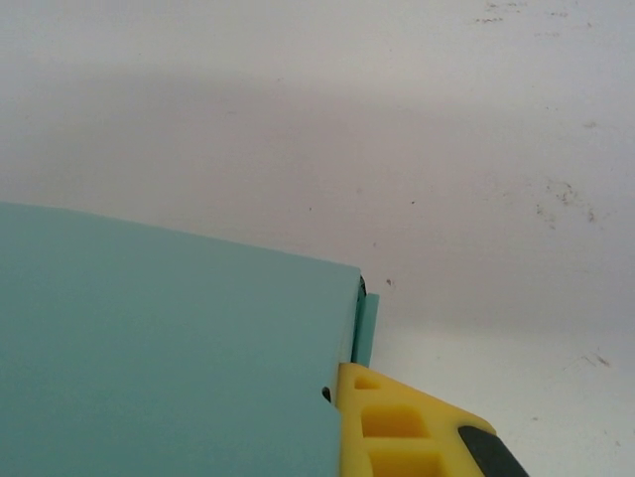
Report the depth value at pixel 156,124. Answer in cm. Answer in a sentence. In camera coordinates, pixel 156,124 has a depth of 22.7 centimetres.
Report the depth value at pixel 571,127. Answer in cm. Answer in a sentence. In camera coordinates, pixel 571,127 has a depth of 20.4 centimetres.
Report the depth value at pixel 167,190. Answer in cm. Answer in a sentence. In camera coordinates, pixel 167,190 has a depth of 21.5 centimetres.
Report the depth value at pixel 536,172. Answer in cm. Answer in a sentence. In camera coordinates, pixel 536,172 has a depth of 20.0 centimetres.
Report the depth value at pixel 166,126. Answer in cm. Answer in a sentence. In camera coordinates, pixel 166,126 has a depth of 22.6 centimetres.
